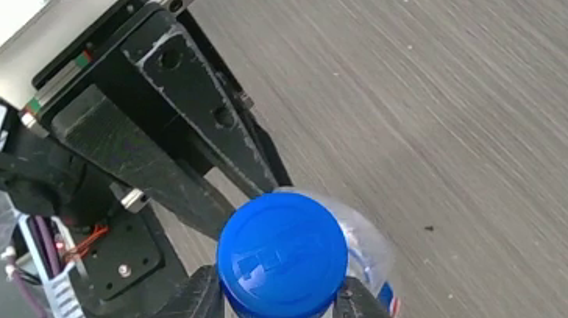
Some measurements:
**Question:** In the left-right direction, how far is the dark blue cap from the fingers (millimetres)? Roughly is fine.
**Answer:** 1 mm right

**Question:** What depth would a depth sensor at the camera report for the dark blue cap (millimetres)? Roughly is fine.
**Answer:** Roughly 132 mm

